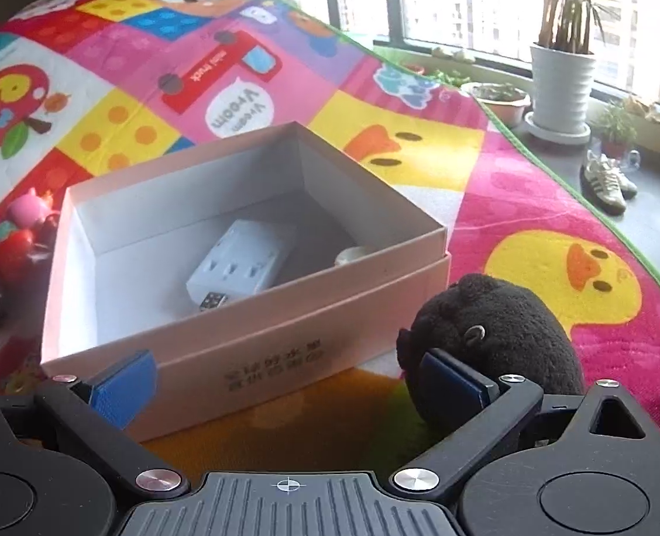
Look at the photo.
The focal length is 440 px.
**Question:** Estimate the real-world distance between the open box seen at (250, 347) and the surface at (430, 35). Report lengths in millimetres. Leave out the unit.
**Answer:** 2846

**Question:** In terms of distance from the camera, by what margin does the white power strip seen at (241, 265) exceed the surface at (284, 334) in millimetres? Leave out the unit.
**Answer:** 84

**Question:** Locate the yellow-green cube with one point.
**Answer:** not in this picture

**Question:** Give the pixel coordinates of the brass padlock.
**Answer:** can't see any brass padlock

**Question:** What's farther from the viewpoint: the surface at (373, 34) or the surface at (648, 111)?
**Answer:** surface at (373, 34)

